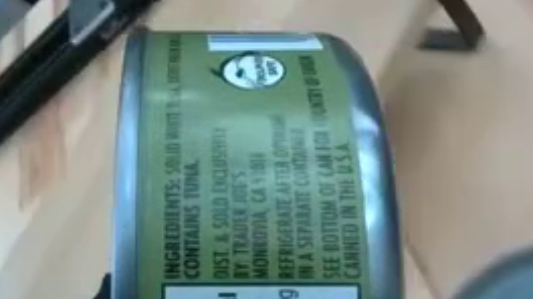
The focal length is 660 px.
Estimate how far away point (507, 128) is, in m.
0.265
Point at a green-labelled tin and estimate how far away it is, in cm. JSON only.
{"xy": [257, 279], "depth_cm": 7.9}
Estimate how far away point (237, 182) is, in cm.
8.2
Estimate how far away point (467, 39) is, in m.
0.292
